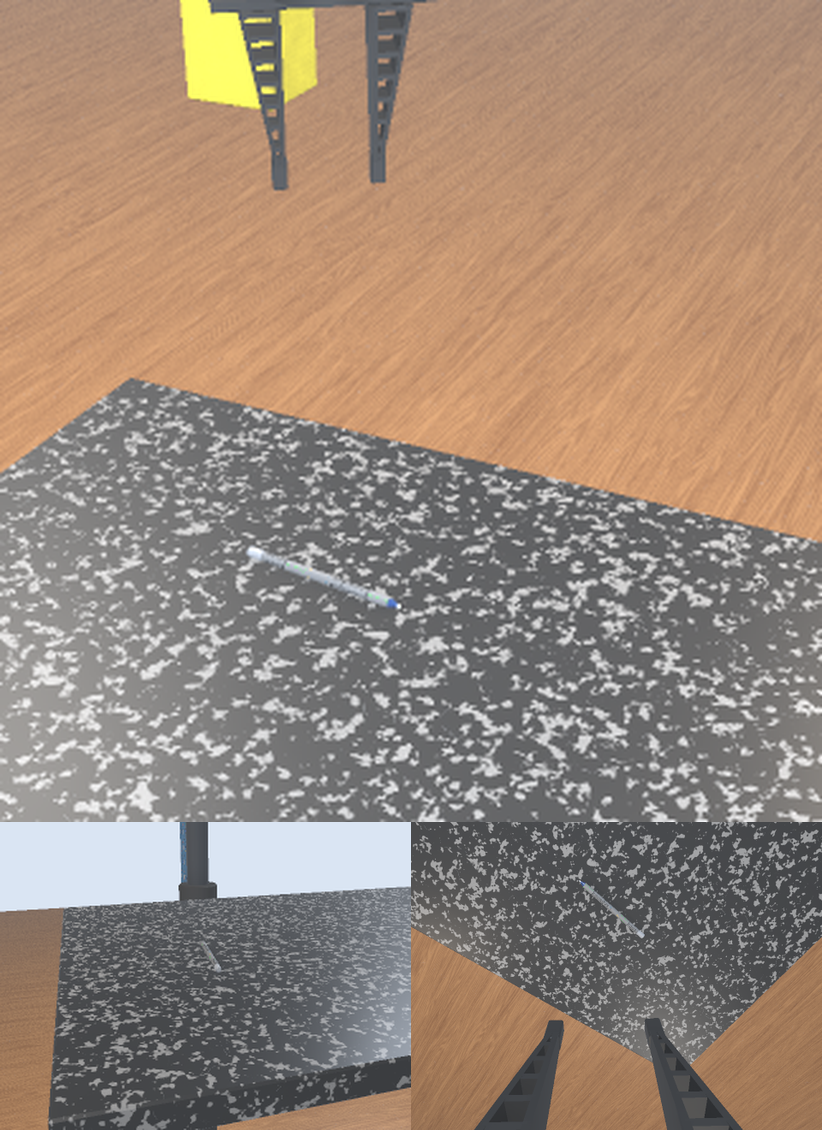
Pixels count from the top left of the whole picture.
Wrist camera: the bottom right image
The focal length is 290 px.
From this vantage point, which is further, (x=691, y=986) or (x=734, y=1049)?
(x=734, y=1049)

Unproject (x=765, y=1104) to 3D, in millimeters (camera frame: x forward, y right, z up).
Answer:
(1683, 837, -728)

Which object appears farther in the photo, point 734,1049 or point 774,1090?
point 774,1090

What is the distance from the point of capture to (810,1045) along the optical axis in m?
1.52

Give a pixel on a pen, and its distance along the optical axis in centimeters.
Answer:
(612,909), 40.4 centimeters

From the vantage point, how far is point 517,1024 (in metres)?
1.38

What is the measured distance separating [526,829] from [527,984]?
220 millimetres

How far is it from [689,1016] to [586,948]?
209 mm

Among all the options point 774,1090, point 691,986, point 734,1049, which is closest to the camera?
point 691,986

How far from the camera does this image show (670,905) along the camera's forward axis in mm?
413

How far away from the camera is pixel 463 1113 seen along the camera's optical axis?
1609mm

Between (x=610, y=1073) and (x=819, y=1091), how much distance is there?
1.17 meters

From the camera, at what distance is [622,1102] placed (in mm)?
1630

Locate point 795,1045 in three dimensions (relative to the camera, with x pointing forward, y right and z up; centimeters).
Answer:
(151.5, 90.6, -34.8)

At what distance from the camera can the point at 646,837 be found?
1.230ft

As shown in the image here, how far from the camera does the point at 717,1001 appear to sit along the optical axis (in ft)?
1.58

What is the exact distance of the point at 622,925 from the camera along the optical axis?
42.1 cm

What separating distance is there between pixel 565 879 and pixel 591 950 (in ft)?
0.35
